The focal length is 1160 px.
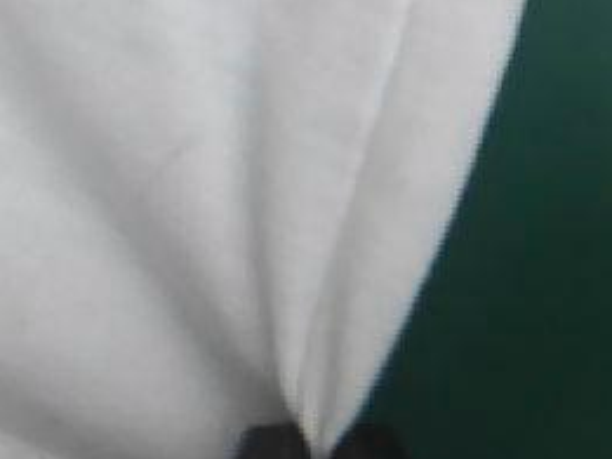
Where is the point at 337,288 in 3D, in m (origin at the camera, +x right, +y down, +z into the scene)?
(0.003, 0.006, 0.125)

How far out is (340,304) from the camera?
0.412ft

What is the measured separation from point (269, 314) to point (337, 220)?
13 mm

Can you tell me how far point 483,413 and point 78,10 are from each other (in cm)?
6.5

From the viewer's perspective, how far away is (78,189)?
0.130 m

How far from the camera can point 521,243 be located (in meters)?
0.130

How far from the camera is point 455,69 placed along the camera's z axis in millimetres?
121

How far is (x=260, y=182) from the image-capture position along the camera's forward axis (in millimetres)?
124

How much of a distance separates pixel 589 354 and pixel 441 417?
0.062 ft

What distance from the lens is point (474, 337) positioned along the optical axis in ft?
0.442

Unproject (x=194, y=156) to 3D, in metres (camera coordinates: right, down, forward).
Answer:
(-0.012, -0.008, 0.125)

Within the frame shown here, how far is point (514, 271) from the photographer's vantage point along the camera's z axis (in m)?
0.131

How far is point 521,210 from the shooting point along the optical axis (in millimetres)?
129

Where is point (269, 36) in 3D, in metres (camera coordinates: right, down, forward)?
(-0.004, -0.020, 0.121)

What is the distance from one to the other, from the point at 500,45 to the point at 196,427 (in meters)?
0.055

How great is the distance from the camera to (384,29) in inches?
4.65
